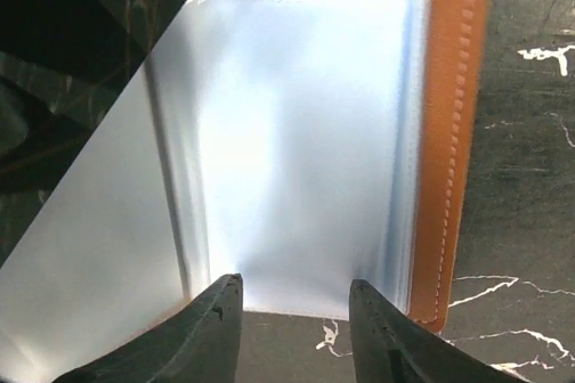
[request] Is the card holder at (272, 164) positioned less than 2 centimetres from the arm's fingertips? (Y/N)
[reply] N.
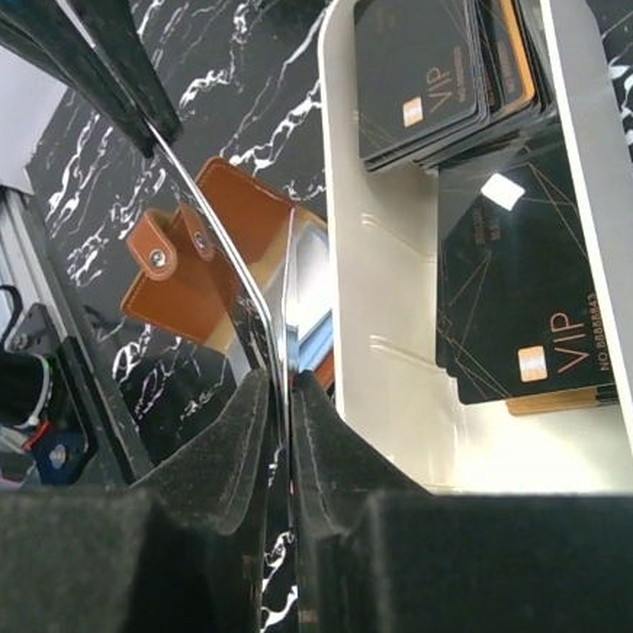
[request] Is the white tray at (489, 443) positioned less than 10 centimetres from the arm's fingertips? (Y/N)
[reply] N.
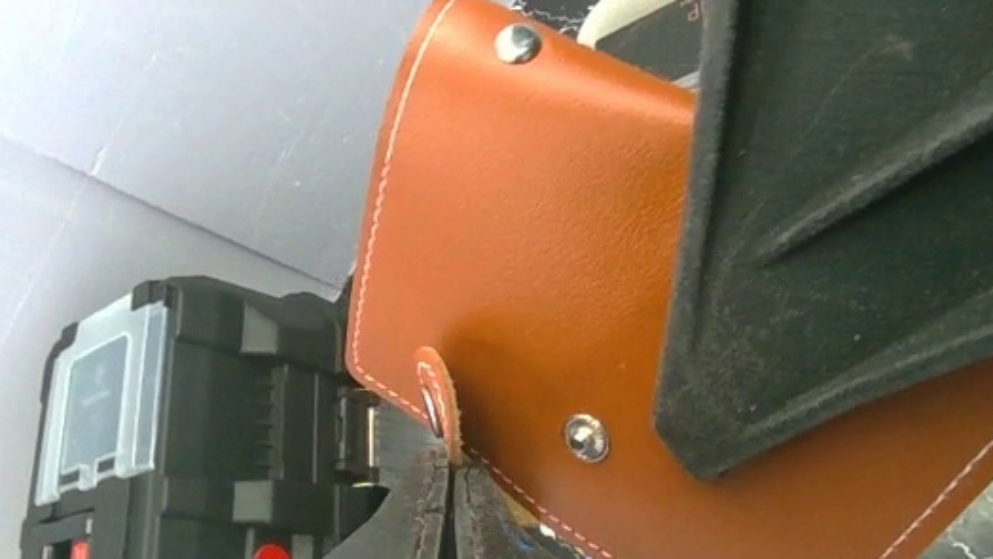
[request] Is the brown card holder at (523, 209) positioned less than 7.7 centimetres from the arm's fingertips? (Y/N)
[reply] Y.
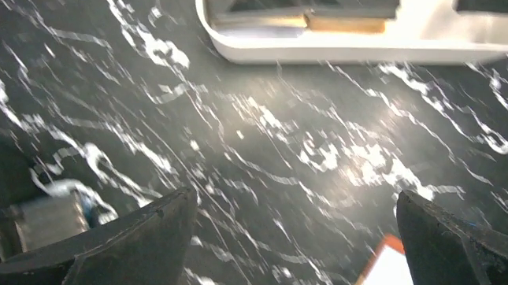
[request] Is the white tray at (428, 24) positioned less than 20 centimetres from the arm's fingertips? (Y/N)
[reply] N.
